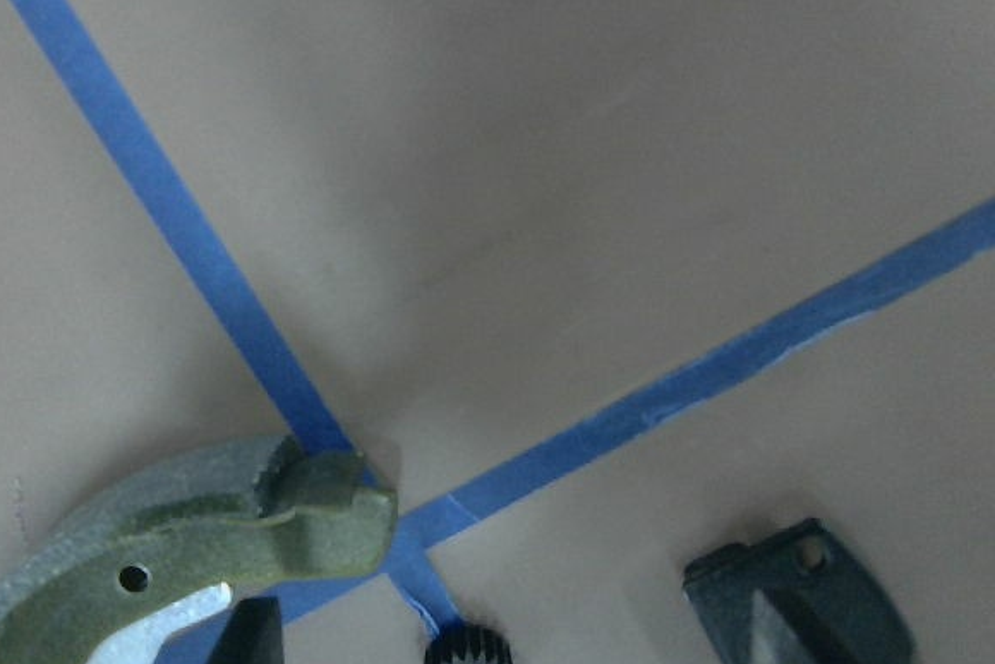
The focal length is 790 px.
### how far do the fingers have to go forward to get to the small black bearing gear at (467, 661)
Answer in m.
0.019 m

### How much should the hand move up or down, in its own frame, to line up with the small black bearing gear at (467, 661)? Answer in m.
0.021 m down

